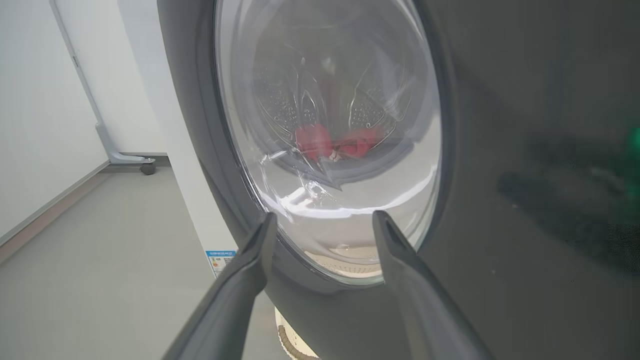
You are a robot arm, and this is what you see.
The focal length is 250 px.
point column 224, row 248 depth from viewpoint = 49.9cm
